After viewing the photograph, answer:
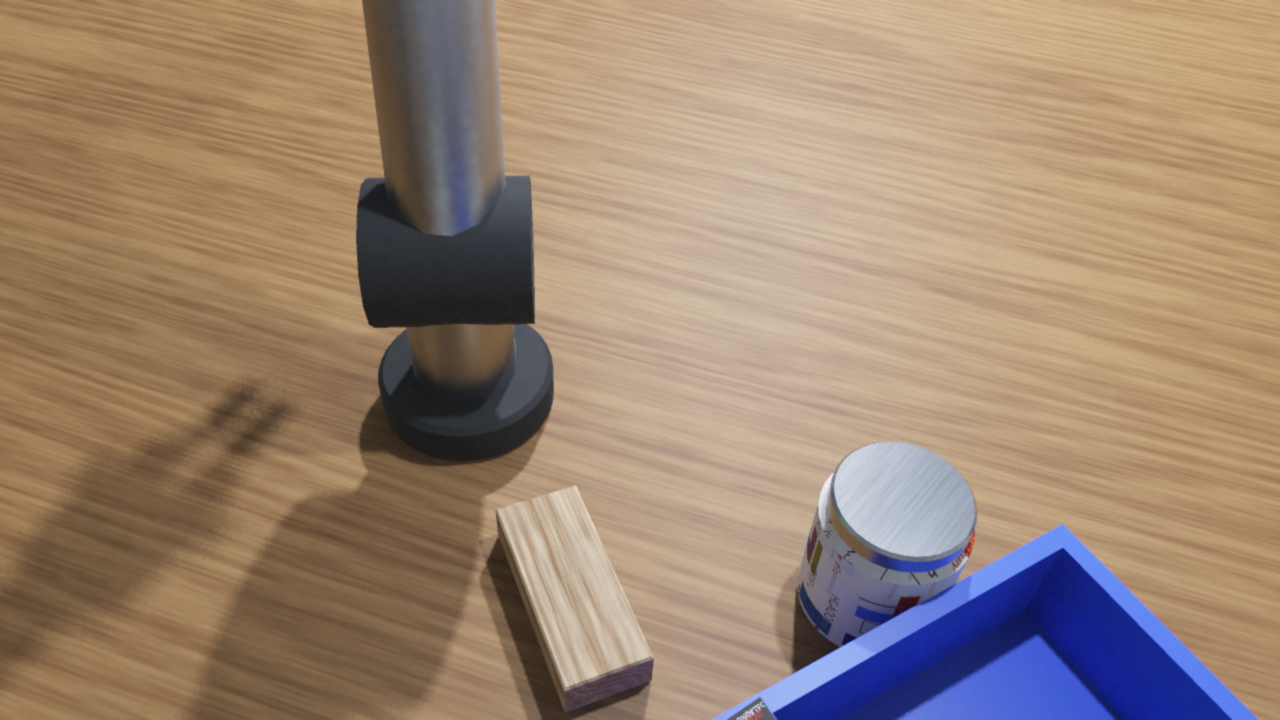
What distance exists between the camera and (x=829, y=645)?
0.633 metres

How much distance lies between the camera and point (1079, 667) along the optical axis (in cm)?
62.4

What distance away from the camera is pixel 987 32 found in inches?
45.64

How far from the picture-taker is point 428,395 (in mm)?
712

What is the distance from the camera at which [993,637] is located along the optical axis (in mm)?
638

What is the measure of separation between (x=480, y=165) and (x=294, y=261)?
322 millimetres

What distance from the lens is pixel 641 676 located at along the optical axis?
1.972 ft

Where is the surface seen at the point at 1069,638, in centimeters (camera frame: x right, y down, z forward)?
(26.0, 16.8, 62.3)

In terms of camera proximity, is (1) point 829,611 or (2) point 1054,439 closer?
(1) point 829,611

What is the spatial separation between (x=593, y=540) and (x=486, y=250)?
0.191m

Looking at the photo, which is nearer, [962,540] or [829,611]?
[962,540]

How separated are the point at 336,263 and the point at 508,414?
0.817ft

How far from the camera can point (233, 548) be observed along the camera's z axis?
663 mm

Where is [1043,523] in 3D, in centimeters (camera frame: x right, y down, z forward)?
(27.5, 11.1, 70.2)

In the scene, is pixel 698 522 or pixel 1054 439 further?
pixel 1054 439

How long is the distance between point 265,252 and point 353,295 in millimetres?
95

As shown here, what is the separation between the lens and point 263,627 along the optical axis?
0.626 meters
